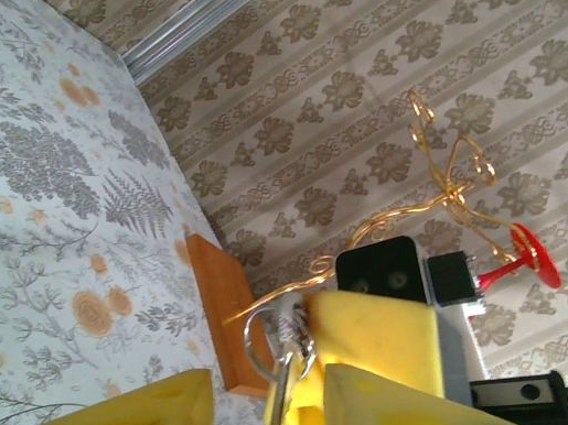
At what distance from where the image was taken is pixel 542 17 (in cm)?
65.4

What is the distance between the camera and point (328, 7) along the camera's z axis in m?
0.729

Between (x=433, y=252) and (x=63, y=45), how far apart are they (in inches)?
23.62

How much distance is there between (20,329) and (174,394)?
0.246 m

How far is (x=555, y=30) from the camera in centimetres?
64.8

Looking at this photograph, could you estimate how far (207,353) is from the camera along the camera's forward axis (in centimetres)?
46.0

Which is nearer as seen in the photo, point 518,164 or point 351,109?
point 518,164

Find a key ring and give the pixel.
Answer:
(260, 341)

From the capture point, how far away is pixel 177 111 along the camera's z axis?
30.77 inches

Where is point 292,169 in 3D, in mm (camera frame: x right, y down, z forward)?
(14, -72, 723)

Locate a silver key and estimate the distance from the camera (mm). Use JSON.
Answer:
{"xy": [277, 413], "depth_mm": 114}

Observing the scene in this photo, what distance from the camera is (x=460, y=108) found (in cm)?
67.0

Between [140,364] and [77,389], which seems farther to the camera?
[140,364]

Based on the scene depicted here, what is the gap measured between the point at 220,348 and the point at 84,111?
0.328m

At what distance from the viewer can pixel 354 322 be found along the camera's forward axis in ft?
0.357

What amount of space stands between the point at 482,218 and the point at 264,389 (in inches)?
15.84

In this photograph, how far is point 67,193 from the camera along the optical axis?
393 millimetres

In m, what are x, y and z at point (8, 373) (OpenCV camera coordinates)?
(-0.164, 0.096, 0.240)

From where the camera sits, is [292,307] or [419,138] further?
[419,138]
